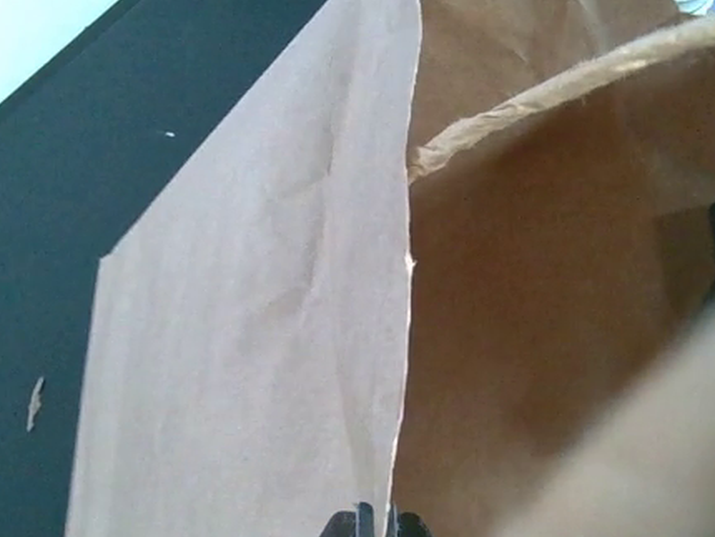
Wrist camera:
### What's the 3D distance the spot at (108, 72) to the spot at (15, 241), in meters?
Around 0.192 m.

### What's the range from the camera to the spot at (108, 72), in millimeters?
Around 626 mm.

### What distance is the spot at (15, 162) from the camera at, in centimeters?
Around 57.5 cm.

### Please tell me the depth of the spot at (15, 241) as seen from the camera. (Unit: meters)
Around 0.532 m.

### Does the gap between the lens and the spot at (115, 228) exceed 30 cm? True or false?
True.

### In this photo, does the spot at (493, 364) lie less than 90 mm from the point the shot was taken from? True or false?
False.

